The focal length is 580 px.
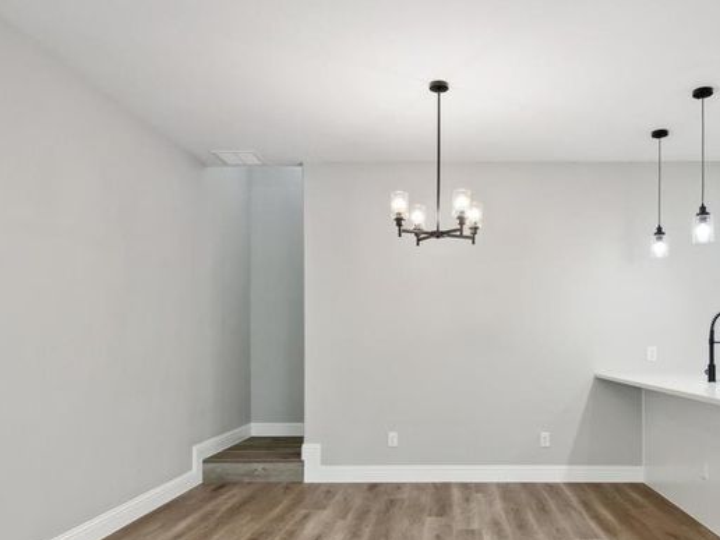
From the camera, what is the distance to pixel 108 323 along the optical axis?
12.3 ft

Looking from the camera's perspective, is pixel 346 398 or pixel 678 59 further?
pixel 346 398

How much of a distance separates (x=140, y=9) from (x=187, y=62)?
52 centimetres

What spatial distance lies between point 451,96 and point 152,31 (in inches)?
67.6

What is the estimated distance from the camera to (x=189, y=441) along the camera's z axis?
474 centimetres

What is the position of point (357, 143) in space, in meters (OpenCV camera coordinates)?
(0.00, -0.96, 4.62)

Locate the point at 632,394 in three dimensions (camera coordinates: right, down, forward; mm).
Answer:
(2330, 1059, 4720)

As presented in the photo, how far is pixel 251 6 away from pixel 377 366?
2979 millimetres

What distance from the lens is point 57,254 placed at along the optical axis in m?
3.32

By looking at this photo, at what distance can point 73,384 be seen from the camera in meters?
3.37

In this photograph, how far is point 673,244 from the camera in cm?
486

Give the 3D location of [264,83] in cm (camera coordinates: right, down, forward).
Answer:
(-55, -109, 361)

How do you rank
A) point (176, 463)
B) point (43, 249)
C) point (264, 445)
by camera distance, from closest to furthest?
point (43, 249), point (176, 463), point (264, 445)

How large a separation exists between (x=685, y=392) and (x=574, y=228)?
2.10 m

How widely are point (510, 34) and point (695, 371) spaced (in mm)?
3353

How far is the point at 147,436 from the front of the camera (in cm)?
412

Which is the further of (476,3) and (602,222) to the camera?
(602,222)

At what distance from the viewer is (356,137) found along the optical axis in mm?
4497

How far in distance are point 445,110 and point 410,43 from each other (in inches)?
36.2

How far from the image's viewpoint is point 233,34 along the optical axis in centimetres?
306

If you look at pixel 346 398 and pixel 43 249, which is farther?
pixel 346 398

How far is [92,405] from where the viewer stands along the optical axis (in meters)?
3.54

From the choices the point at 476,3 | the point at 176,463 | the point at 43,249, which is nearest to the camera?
the point at 476,3
